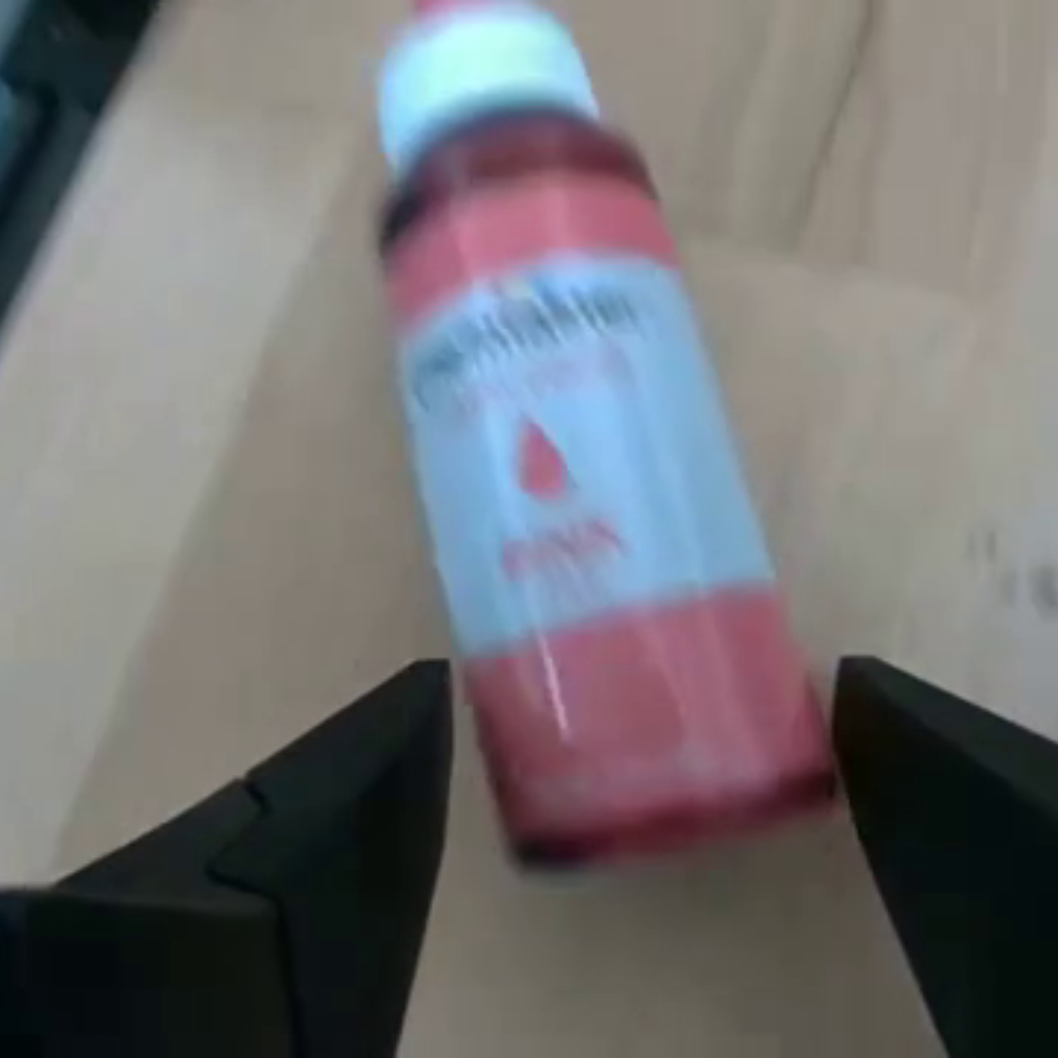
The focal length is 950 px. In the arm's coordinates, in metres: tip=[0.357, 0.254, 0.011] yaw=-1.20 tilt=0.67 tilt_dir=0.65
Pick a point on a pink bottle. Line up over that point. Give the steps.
Pink bottle: at (568, 530)
Spot straight below the gripper: (641, 694)
Error right in the picture ≈ -0.004 m
Error up in the picture ≈ 0.012 m
Picture right, in the arm's axes = (cos(yaw), sin(yaw)) = (cos(-1.20), sin(-1.20)) = (0.362, -0.932)
Picture up, in the arm's axes = (-sin(yaw), cos(yaw)) = (0.932, 0.362)
Move = error right × picture right + error up × picture up = -0.004 × (0.362, -0.932) + 0.012 × (0.932, 0.362) = (0.010, 0.008) m
Target = tip + move = (0.357, 0.254) + (0.010, 0.008) = (0.367, 0.262) m
Length of the move = √(0.010² + 0.008²) = 0.013 m
Lined up before the move (within 0.02 m)? 0.013 < 0.02, so yes
